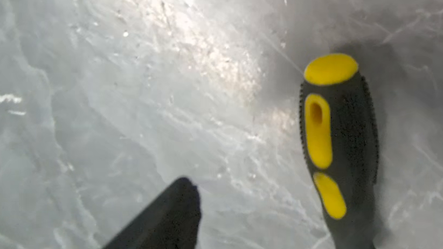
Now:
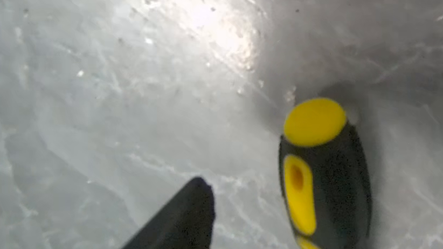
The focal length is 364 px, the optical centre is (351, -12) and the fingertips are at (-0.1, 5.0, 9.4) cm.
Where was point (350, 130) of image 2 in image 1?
[361, 79]
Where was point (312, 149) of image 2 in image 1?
[330, 87]
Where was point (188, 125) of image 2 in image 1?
[216, 83]
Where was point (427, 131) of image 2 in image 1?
[426, 90]
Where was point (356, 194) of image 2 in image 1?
[367, 134]
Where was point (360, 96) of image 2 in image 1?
[368, 56]
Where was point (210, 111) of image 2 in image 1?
[237, 70]
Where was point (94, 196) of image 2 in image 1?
[127, 152]
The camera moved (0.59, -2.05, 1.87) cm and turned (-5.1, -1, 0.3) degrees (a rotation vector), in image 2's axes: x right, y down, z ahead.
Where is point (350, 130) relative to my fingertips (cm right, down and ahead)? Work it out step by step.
Match in image 1: (361, 79)
Lens distortion: small
Without the rotation = (361, 79) rotated by (5.1, 1, -0.3) degrees = (368, 45)
Shift in y = 45 - 130 = -85 px
Pixels from centre = 45 - (-12) = 57 px
Depth = (focal length * move down - pixels from centre * move ahead) / shift = (364 * (-2.05) - 57 * 1.87) / (-85) = (-746.2 - 106.59) / (-85) = -852.79 / (-85) = 10.0 cm
Right of the camera ~ 0.0 cm
Down from the camera ~ 3.7 cm
From the fingertips = (right, down, depth) - fingertips = (0.0, 3.7, 10.0) - (-0.1, 5.0, 9.4) = (0.1, -1.3, 0.6) cm
Between the fingers? maybe
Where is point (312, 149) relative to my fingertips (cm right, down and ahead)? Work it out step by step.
Match in image 1: (330, 87)
Lens distortion: small
Without the rotation = (330, 87) rotated by (5.1, 1, -0.3) degrees = (337, 53)
Shift in y = 53 - 149 = -96 px
Pixels from centre = 53 - (-12) = 65 px
Depth = (focal length * move down - pixels from centre * move ahead) / shift = (364 * (-2.05) - 65 * 1.87) / (-96) = (-746.2 - 121.55) / (-96) = -867.75 / (-96) = 9.0 cm
Right of the camera ~ -1.0 cm
Down from the camera ~ 3.8 cm
From the fingertips = (right, down, depth) - fingertips = (-1.0, 3.8, 9.0) - (-0.1, 5.0, 9.4) = (-0.9, -1.2, -0.4) cm
Between the fingers? maybe
